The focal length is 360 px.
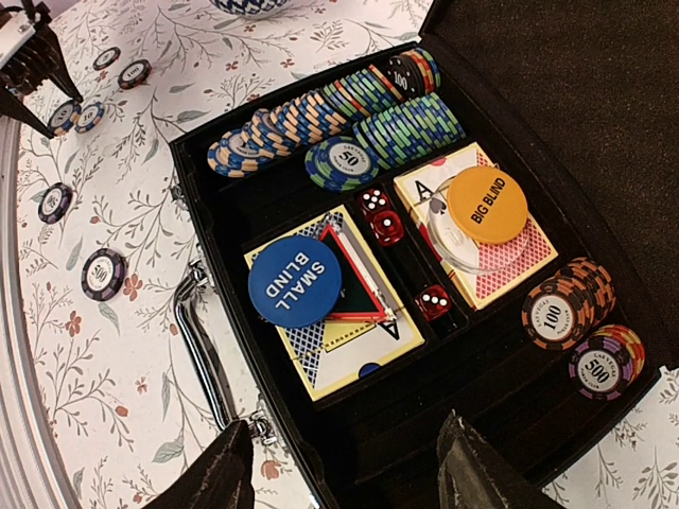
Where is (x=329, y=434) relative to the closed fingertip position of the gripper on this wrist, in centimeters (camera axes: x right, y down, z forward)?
(-0.8, 4.1, 7.7)

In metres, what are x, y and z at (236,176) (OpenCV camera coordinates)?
(-0.067, -0.048, 0.221)

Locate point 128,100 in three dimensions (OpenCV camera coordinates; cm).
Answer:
(-21.3, -15.2, 29.7)

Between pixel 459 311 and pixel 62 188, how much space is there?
0.337 m

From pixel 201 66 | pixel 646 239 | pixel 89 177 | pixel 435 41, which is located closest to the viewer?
pixel 646 239

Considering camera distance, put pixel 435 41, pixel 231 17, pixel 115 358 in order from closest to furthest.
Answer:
pixel 115 358 < pixel 435 41 < pixel 231 17

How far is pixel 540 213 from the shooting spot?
197 millimetres

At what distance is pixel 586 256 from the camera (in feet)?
0.572

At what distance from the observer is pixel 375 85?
224mm

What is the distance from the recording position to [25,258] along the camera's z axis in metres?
0.243

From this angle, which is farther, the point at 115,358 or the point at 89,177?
the point at 89,177

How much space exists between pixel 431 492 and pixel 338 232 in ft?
0.495

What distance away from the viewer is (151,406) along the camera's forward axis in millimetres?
196

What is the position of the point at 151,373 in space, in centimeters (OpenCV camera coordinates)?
(-12.4, 7.9, 20.4)

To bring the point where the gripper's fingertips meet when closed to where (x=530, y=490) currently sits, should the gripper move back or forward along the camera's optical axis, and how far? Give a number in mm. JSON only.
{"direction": "back", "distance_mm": 40}

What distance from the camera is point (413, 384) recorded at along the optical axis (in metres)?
0.186

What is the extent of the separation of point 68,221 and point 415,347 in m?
0.294

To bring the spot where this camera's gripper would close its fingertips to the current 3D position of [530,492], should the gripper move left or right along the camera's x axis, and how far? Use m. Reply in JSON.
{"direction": "right", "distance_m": 0.035}

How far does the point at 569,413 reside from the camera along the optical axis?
6.52 inches

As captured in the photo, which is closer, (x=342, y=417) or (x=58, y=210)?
(x=342, y=417)

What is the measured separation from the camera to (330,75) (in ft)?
0.790

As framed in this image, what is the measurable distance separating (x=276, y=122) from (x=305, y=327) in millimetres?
130

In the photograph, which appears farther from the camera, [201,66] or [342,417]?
[201,66]

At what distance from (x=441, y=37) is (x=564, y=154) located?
129 mm

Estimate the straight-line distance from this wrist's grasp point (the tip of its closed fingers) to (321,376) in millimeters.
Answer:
83

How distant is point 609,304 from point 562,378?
0.169 ft

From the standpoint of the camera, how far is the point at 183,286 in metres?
0.204
